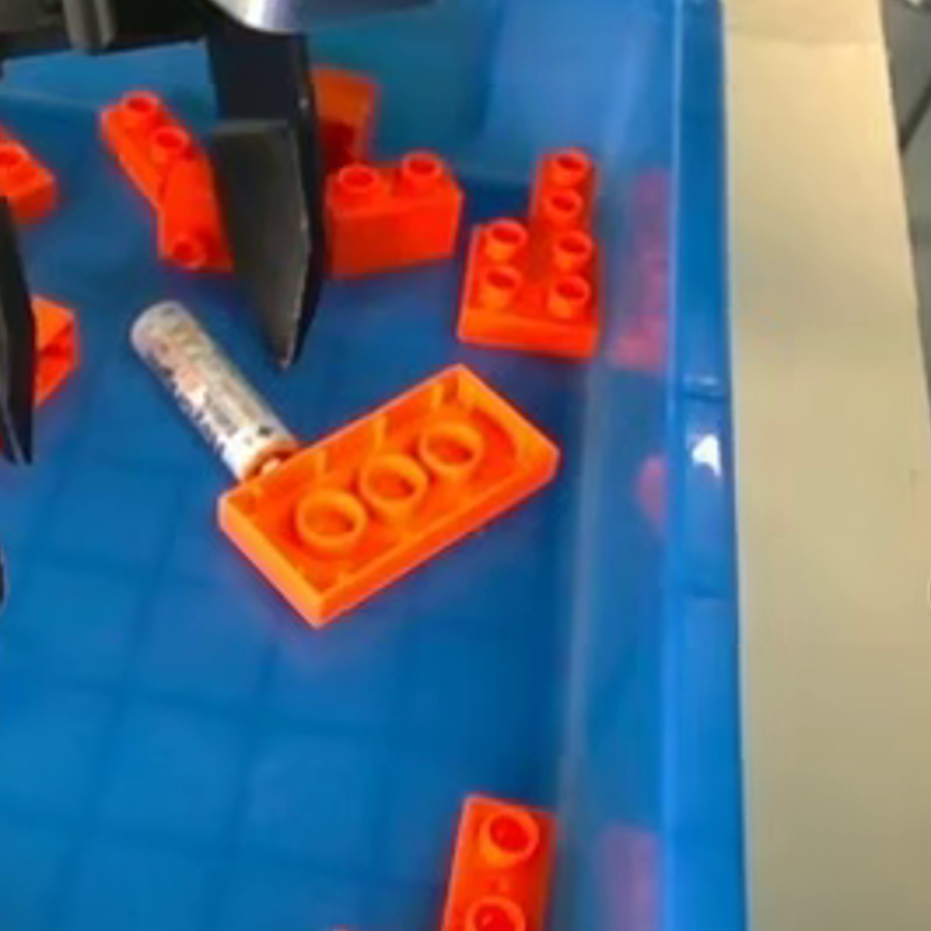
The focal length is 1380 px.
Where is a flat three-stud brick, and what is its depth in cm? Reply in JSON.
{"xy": [390, 491], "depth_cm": 25.5}
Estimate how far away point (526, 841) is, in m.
0.22
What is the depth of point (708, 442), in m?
0.21
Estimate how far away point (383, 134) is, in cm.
32.8
